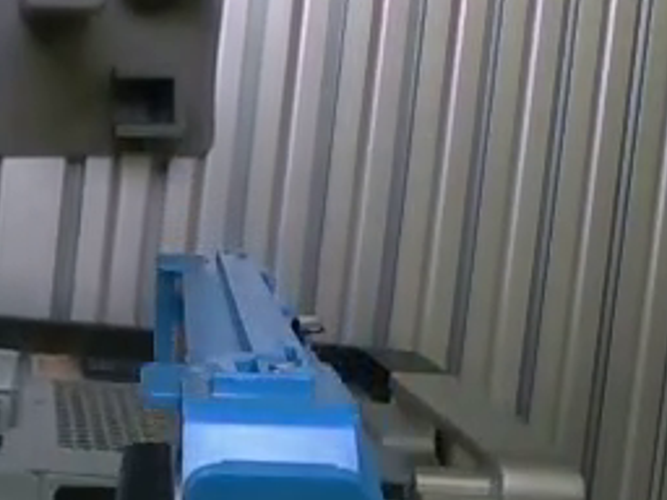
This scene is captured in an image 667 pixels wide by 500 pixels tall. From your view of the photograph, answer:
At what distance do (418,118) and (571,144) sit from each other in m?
0.083

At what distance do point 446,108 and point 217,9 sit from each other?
12.4 cm

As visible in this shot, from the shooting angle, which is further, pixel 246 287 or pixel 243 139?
pixel 243 139

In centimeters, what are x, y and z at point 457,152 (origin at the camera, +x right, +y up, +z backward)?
(6.0, 4.9, -52.7)

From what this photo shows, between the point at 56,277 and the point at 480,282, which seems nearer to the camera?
the point at 56,277

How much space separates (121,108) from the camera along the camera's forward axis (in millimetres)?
456

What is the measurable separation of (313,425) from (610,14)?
0.467 m

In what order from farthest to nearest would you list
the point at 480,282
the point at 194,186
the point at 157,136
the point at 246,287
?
the point at 480,282 → the point at 194,186 → the point at 157,136 → the point at 246,287

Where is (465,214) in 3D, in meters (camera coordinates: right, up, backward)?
(0.063, 0.018, -0.532)

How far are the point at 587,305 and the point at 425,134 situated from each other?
0.405 feet

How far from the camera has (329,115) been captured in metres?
0.506

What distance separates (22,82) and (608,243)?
0.307 metres

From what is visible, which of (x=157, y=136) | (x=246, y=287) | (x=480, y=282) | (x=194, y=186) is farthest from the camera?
(x=480, y=282)

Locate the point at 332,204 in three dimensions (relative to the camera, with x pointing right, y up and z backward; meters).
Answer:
(-0.002, 0.023, -0.511)

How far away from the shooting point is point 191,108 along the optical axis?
1.582 ft

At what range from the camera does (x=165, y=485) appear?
0.133 metres

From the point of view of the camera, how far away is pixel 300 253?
50.8cm

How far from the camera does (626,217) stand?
56.1 cm

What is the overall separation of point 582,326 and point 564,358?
0.019 meters

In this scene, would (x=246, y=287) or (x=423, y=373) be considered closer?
(x=246, y=287)

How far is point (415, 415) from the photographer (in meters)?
0.434

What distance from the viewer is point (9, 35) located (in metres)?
0.450

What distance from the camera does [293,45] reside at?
49.7 centimetres
